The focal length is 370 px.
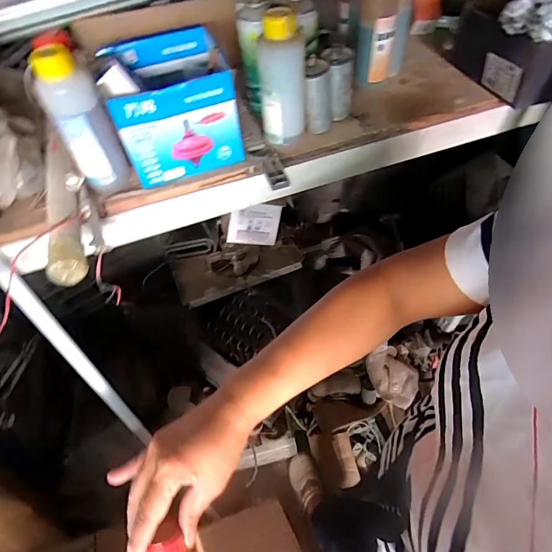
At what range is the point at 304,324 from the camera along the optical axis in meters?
0.393

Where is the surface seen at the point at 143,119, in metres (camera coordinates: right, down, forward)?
(-0.177, -0.208, 0.496)

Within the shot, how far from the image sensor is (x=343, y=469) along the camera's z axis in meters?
1.207

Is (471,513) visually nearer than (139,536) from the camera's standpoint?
Yes

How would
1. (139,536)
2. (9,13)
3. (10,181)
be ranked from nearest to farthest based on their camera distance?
(139,536)
(10,181)
(9,13)

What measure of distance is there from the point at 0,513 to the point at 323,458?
96.9 centimetres

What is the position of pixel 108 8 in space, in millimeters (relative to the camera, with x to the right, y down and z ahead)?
(-301, -482, 668)

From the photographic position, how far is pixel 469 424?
269 mm

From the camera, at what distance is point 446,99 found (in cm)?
67.7

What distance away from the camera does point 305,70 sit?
22.33 inches

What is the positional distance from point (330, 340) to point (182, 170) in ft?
1.214

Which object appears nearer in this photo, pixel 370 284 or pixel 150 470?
pixel 150 470

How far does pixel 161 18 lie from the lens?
705 millimetres

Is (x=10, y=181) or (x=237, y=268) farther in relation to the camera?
(x=237, y=268)

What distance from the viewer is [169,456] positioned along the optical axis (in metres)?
0.319

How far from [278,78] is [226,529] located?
2.151 ft

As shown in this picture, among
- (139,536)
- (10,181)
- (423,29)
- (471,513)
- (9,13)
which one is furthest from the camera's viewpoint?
(423,29)

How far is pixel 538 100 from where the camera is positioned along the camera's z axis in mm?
650

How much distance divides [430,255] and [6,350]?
1.536m

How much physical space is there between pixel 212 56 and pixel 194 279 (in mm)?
762

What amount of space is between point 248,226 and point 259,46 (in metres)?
0.728

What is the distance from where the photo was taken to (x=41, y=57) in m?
0.441

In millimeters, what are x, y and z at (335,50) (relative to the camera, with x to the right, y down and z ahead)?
(94, -353, 580)
